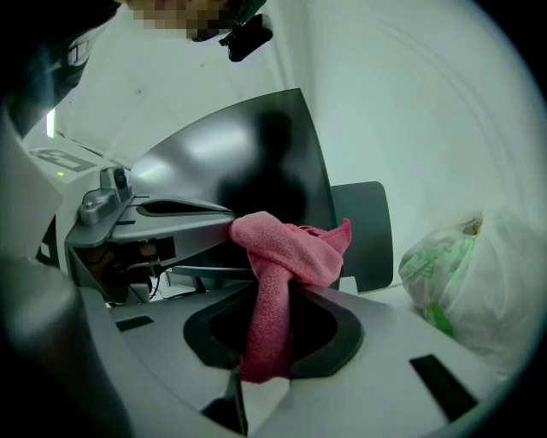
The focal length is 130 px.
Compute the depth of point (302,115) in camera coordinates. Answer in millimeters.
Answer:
~192 mm
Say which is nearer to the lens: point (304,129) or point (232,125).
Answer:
point (304,129)
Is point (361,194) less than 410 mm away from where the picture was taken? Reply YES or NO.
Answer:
YES
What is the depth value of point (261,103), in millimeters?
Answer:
~216 mm
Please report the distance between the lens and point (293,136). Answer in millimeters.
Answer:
~189 mm
